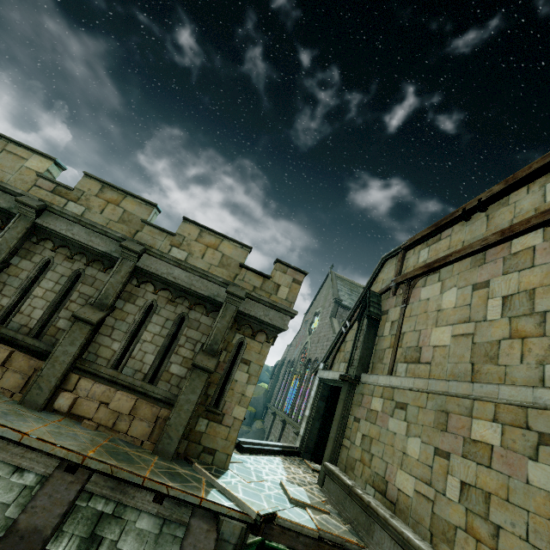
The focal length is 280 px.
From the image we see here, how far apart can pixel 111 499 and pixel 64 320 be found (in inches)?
193

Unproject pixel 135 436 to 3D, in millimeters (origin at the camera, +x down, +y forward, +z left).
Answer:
(4298, 7336, 3725)

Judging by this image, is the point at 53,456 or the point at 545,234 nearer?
the point at 53,456

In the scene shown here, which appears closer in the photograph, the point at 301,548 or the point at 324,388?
the point at 301,548

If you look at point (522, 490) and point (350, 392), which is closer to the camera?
point (522, 490)

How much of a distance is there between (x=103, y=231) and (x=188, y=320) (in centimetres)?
388

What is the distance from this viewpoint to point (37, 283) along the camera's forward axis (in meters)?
8.11

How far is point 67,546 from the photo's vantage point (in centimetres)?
491

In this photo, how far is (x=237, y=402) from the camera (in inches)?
330

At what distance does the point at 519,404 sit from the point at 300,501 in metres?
5.78

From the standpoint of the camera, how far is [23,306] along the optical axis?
7871 mm

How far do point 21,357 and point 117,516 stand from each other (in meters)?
4.87

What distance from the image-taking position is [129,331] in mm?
8266

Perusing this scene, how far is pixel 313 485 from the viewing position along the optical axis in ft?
31.5

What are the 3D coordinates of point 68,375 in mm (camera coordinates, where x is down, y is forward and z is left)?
(2740, 7461, 5607)

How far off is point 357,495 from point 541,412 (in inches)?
202

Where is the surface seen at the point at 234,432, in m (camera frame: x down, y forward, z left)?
(4.65, 8.12, 1.20)

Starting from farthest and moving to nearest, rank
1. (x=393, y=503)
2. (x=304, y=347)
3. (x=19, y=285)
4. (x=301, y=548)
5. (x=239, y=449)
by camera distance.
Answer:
(x=304, y=347), (x=239, y=449), (x=19, y=285), (x=393, y=503), (x=301, y=548)

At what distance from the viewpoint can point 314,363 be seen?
102 ft

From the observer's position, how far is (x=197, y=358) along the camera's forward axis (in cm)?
796

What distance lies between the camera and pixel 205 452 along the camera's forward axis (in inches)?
306

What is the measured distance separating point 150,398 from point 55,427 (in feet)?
7.03

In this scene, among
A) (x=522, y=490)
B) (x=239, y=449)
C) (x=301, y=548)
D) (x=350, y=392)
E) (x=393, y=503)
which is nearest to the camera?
(x=522, y=490)
